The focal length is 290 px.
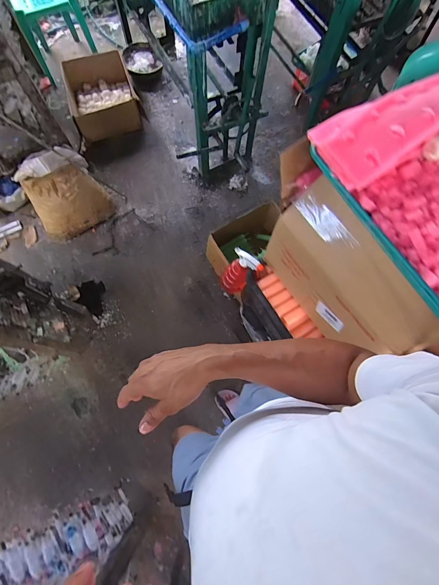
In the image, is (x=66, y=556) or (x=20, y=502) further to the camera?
(x=20, y=502)

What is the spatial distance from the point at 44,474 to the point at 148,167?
6.055ft

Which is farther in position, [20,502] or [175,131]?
[175,131]

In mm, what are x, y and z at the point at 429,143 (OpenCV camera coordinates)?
(313, -223, 431)

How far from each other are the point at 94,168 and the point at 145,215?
0.561 meters

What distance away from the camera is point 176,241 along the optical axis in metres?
1.727

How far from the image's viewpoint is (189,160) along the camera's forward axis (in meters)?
2.009

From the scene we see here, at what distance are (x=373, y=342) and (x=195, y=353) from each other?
384 mm

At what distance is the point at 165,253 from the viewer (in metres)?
1.703

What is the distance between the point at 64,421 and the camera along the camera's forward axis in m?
1.433

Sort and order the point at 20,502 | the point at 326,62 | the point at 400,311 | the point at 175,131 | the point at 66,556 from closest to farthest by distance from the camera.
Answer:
the point at 400,311
the point at 66,556
the point at 20,502
the point at 326,62
the point at 175,131

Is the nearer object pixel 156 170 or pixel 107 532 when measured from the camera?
pixel 107 532

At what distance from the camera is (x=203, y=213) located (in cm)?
179.8

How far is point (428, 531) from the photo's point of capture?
154 mm

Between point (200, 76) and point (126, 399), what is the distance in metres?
1.393

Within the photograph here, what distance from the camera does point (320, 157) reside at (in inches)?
19.34

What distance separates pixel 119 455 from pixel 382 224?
58.95 inches

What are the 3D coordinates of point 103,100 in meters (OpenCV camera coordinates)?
(-0.836, -1.387, 2.081)

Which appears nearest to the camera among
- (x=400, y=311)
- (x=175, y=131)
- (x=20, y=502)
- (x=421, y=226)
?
(x=421, y=226)

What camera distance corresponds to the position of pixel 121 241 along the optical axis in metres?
1.738

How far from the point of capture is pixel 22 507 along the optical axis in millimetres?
1344

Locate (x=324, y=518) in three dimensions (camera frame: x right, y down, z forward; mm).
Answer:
(70, 150, 192)

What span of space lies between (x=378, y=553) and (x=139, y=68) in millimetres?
2853
